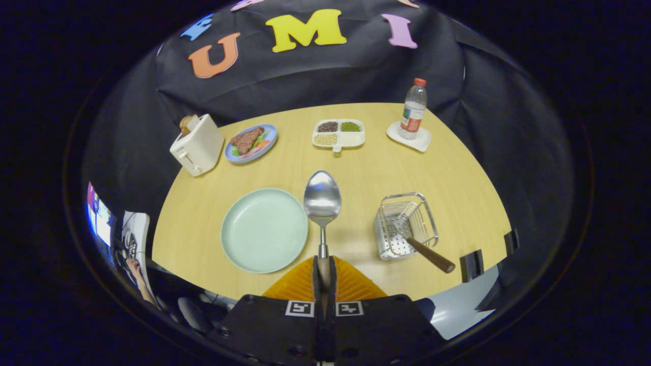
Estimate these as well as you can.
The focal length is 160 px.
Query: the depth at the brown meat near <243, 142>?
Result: 49.1 cm
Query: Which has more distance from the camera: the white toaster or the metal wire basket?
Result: the white toaster
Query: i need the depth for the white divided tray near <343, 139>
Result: 46.7 cm
